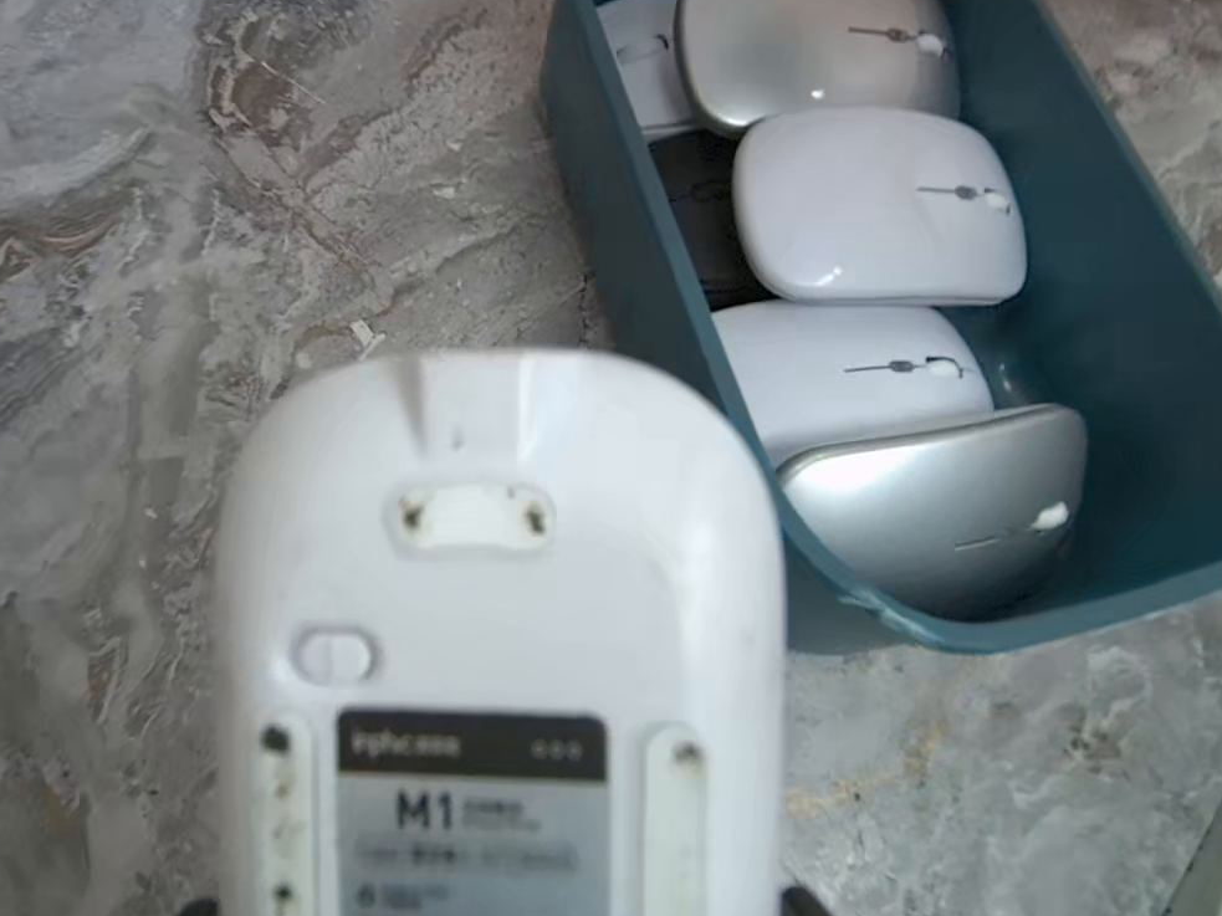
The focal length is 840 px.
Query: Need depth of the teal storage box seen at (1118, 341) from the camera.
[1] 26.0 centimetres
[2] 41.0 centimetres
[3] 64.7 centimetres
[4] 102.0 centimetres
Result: [1] 26.0 centimetres
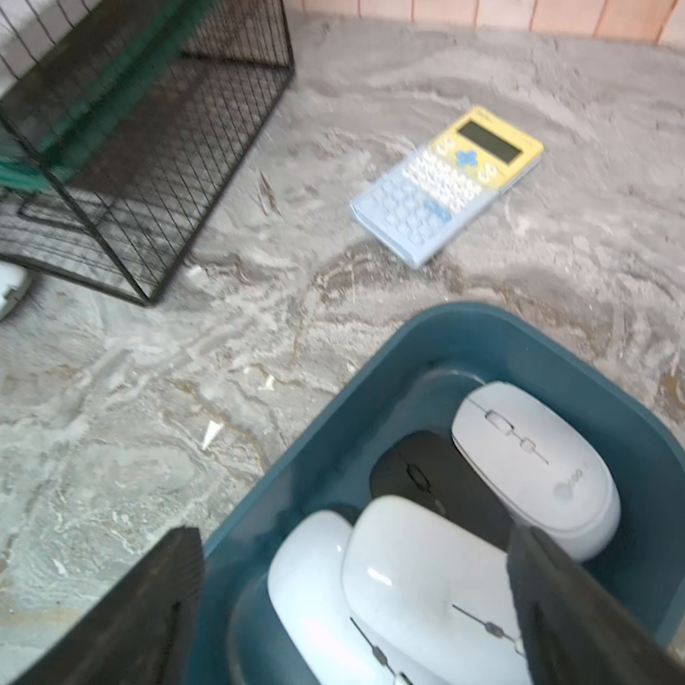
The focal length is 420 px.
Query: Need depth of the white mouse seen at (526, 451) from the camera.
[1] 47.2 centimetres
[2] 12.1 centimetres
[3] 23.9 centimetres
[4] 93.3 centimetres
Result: [3] 23.9 centimetres
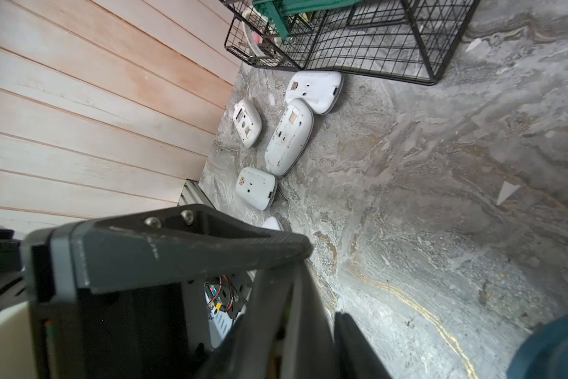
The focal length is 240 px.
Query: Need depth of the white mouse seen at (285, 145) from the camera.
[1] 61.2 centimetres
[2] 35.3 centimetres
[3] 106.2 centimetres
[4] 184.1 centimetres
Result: [2] 35.3 centimetres
